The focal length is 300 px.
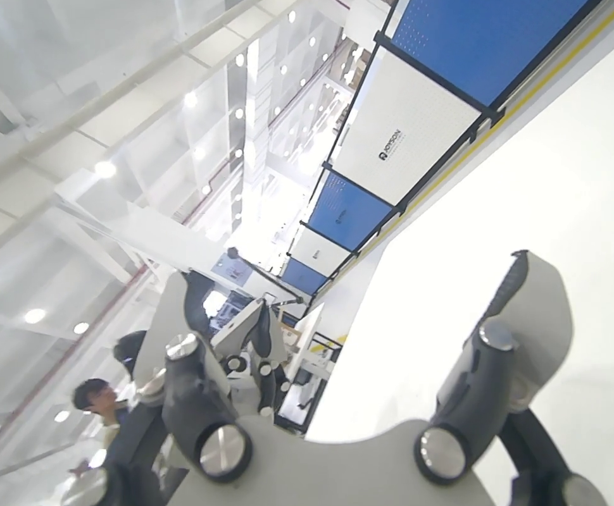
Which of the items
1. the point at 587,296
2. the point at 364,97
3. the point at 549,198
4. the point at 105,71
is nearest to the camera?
the point at 587,296

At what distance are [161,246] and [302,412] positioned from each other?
4015 mm

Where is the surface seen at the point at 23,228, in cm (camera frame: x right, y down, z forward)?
(-389.3, -34.7, 445.9)

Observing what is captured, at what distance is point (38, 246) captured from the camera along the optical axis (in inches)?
209.26

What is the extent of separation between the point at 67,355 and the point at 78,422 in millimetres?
1512

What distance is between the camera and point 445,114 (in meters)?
2.144

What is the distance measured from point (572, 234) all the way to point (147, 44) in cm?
755.1

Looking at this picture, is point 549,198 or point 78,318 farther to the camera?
point 78,318

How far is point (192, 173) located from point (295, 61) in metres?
3.994

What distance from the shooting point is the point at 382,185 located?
9.788ft

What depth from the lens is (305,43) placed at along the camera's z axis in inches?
303.41

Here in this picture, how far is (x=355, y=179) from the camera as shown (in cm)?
308.1

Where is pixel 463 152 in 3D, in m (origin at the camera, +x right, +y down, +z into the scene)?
(1.341, -0.857, 2.269)

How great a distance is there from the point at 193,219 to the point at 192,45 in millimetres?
3656

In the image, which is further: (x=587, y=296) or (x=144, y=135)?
(x=144, y=135)

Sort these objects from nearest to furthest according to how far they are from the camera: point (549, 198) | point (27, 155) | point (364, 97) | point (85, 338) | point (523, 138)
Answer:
point (549, 198), point (523, 138), point (364, 97), point (27, 155), point (85, 338)

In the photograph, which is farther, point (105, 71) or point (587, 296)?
point (105, 71)

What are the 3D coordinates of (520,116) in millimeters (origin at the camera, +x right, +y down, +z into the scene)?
(1345, -857, 1635)

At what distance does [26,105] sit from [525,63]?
6.603 m

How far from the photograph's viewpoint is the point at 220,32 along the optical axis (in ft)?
20.344

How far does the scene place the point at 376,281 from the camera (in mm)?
654

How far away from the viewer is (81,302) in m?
6.446

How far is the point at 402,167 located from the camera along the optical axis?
2695 mm
